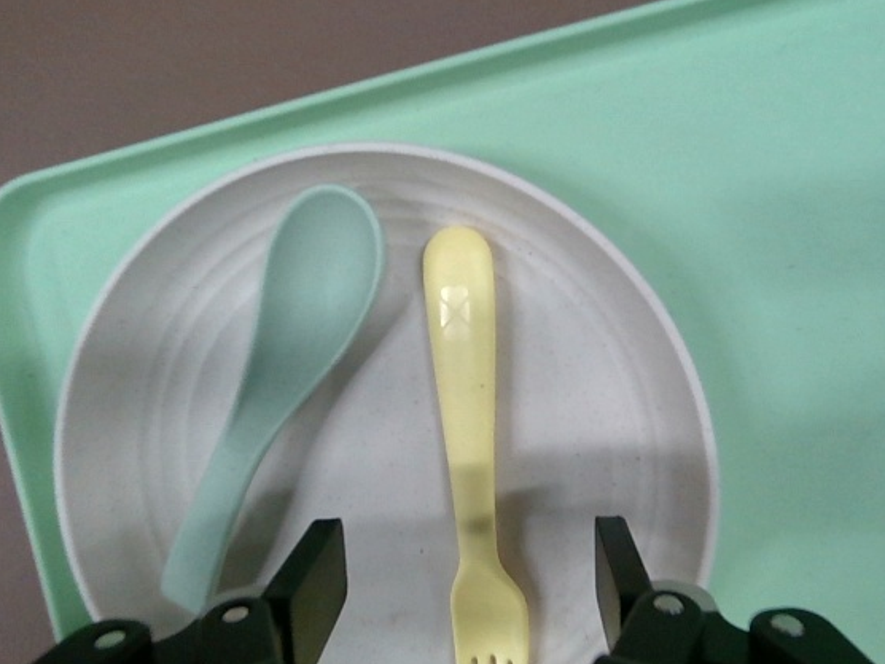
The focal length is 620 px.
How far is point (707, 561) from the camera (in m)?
0.17
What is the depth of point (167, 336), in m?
0.20
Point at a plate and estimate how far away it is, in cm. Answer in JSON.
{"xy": [604, 427], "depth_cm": 19.5}
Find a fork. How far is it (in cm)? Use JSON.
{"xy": [486, 601], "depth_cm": 18.6}
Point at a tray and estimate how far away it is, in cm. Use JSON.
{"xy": [787, 140], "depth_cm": 18.5}
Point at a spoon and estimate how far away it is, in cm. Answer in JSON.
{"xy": [327, 250], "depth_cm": 18.4}
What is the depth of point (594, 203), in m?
0.19
